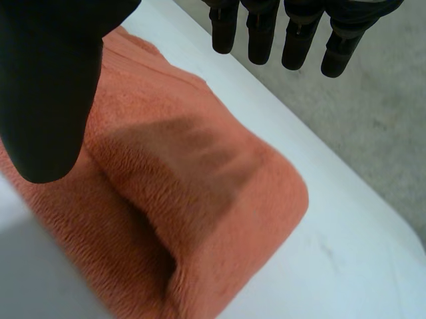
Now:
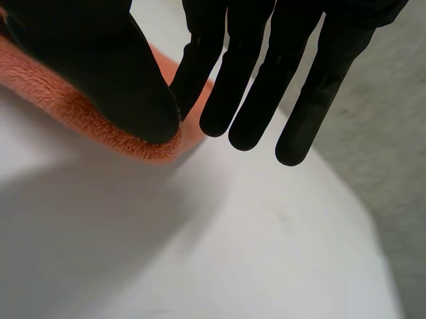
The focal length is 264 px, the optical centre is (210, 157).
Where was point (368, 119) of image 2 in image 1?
[404, 129]
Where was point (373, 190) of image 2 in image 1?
[417, 205]
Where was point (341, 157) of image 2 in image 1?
[376, 172]
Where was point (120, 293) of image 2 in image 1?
out of view
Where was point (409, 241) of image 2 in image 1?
out of view
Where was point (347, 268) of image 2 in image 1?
[406, 304]
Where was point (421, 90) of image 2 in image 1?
out of view
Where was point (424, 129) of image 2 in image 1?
out of view
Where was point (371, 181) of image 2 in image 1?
[413, 195]
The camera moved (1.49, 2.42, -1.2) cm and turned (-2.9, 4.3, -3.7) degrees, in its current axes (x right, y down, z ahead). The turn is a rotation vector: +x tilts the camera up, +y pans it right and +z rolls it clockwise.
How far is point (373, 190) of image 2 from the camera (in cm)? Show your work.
In image 1: (417, 205)
Lens distortion: small
Corrected for the turn = (417, 205) rotated by (2.9, -4.3, 3.7) degrees = (382, 201)
Shift in y = 201 - 190 = 11 px
Pixels from centre = 201 - 157 = 44 px
Depth = (focal length * move down - pixels from centre * move ahead) / shift = (264 * 2.42 - 44 * (-1.2)) / 11 = (638.88 - (-52.8)) / 11 = 691.68 / 11 = 62.9 cm
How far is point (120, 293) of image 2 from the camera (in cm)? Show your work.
In image 1: out of view, so can't triangulate
Depth ≈ 14.0 cm
